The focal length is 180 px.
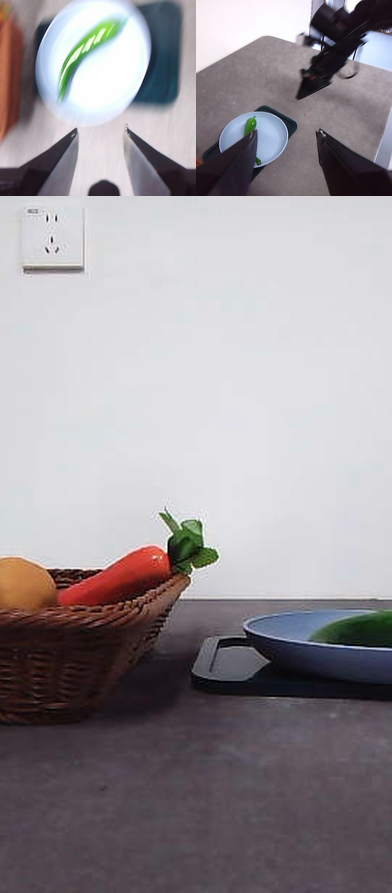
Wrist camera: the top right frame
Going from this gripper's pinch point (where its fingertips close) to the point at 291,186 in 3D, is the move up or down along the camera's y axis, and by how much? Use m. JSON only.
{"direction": "down", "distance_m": 0.196}

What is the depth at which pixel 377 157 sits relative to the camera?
0.554 metres

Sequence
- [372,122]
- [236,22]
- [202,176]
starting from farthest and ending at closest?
1. [236,22]
2. [372,122]
3. [202,176]

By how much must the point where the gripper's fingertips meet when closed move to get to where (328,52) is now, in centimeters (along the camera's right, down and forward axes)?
(7.8, -12.5, 27.2)

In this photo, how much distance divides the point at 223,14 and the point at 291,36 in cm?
65.4

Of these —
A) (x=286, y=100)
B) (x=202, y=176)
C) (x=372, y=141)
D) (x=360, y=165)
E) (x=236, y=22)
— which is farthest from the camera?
(x=236, y=22)

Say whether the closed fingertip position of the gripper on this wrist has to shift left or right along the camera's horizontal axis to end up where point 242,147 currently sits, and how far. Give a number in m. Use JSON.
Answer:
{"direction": "left", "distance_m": 0.024}

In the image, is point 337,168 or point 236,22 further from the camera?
point 236,22

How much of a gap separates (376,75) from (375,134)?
0.351 metres

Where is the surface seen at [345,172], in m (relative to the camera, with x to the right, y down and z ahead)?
(0.023, 0.034, 0.085)

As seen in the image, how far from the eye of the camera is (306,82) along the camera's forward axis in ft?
1.433

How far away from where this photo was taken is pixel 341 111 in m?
0.678

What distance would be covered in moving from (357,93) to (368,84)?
0.283 ft

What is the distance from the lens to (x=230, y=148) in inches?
3.88

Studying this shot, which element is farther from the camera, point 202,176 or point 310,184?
point 310,184

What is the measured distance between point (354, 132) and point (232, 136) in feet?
1.272

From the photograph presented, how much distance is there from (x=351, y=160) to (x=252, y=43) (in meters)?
1.063

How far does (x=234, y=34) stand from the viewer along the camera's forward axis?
3.071 feet

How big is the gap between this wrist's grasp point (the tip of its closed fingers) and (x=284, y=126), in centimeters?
47.4

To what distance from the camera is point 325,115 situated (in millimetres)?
661

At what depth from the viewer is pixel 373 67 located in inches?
35.55

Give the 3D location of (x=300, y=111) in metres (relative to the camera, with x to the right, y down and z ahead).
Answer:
(0.023, 0.050, 0.671)

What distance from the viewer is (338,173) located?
0.093 m

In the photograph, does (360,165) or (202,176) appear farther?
(360,165)

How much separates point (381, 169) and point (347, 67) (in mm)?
864

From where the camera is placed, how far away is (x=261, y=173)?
1.617 ft

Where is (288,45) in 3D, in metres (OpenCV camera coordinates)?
(-0.031, -0.297, 1.049)
